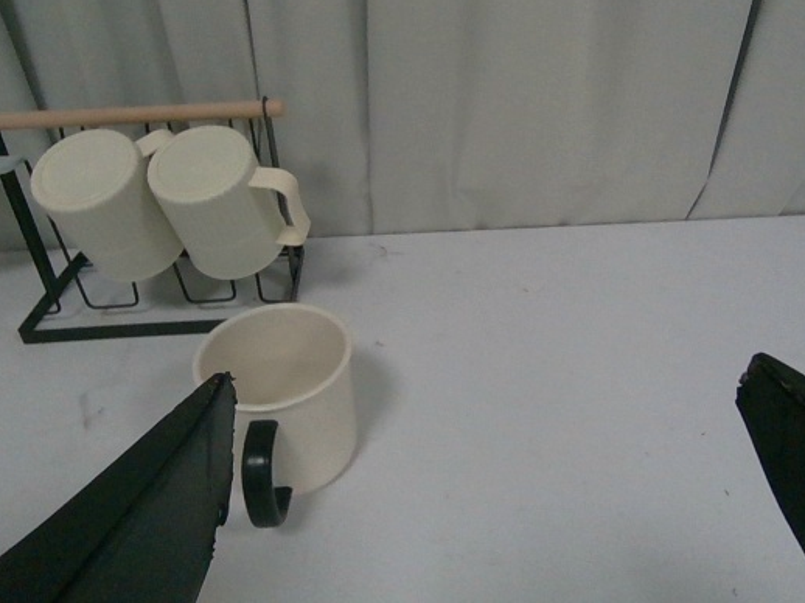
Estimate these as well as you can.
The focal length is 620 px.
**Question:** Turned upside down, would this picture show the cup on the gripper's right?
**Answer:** yes

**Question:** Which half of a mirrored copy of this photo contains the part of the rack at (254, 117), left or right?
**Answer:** right

